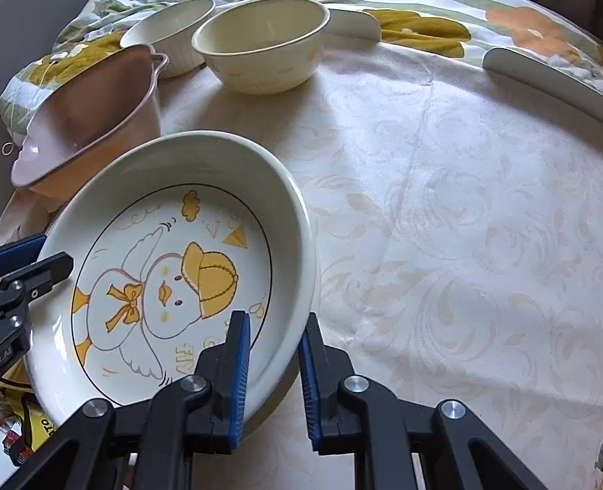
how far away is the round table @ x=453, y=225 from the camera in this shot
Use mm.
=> Around 181 mm
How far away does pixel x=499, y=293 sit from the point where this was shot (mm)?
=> Around 158 mm
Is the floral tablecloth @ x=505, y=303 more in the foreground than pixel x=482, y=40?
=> Yes
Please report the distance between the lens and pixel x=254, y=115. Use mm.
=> Around 242 mm
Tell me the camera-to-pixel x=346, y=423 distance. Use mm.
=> Around 70 mm
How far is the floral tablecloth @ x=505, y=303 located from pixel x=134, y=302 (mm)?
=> Around 209 mm
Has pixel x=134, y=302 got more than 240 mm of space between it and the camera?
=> No
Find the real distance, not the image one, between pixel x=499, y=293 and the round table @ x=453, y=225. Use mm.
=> Around 50 mm
